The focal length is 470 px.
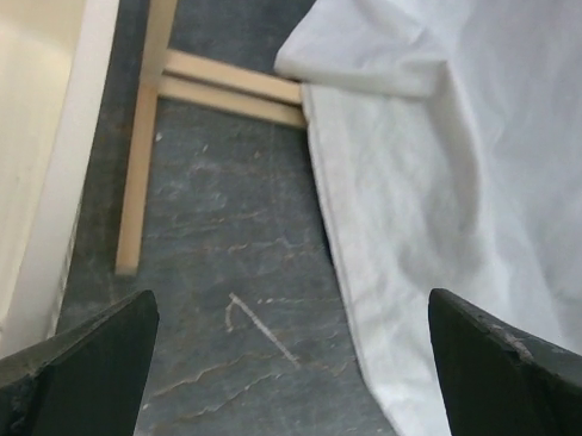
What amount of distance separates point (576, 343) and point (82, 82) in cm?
32.3

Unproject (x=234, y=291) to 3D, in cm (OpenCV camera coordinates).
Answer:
(-3.8, 5.0, 31.5)

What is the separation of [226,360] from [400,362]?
0.410ft

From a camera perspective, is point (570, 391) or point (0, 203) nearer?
point (570, 391)

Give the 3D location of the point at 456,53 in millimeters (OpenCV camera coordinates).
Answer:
(109, -109, 310)

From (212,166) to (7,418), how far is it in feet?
0.913

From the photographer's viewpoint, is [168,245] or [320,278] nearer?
[168,245]

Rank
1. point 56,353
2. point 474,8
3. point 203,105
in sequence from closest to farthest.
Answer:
point 56,353
point 474,8
point 203,105

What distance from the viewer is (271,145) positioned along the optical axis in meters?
0.365

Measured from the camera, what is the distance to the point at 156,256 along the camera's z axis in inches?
11.94

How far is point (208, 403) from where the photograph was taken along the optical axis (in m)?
0.284

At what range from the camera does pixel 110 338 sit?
0.363 feet

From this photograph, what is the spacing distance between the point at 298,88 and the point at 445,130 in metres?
0.106

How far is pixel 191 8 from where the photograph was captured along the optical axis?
0.380 m

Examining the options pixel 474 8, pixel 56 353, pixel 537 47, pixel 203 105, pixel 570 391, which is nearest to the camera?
pixel 570 391

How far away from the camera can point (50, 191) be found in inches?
5.72

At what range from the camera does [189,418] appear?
0.277 metres

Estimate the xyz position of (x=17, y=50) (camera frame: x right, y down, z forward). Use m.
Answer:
(-0.176, -0.108, 0.304)

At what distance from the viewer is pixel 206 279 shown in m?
0.310

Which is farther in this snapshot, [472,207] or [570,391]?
[472,207]

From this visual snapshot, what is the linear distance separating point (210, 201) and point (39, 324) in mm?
200

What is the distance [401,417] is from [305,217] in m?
0.163

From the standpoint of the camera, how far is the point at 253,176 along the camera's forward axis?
35.0 cm
